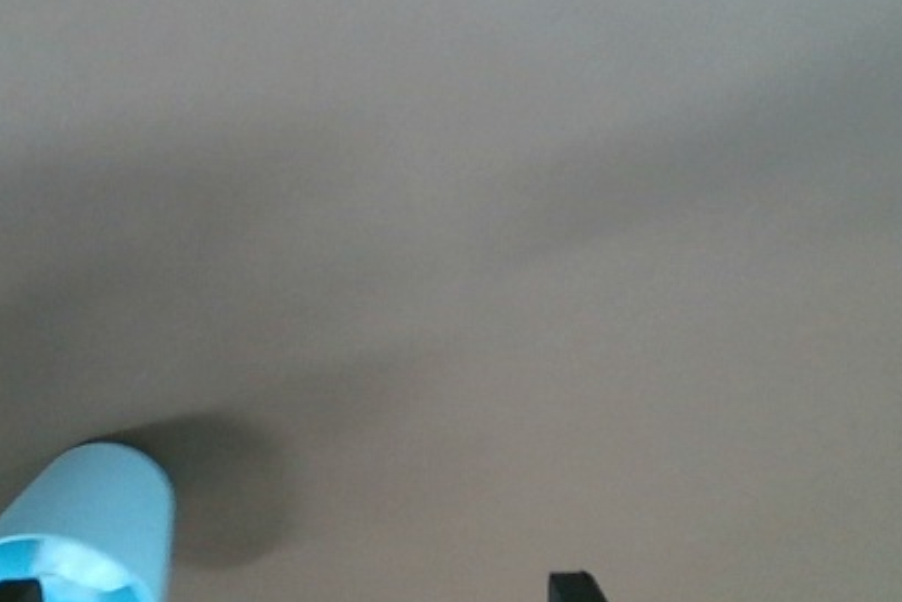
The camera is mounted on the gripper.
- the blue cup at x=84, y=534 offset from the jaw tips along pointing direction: 4.6 in
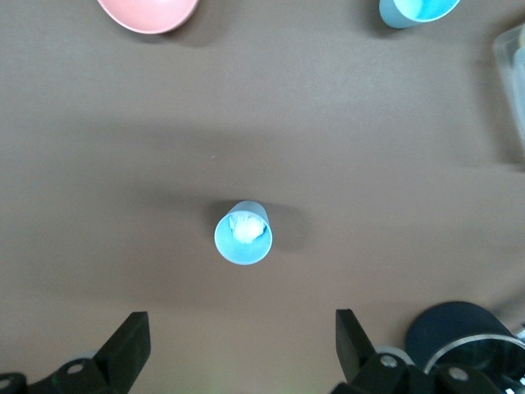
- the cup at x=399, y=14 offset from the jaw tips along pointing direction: 8.5 in
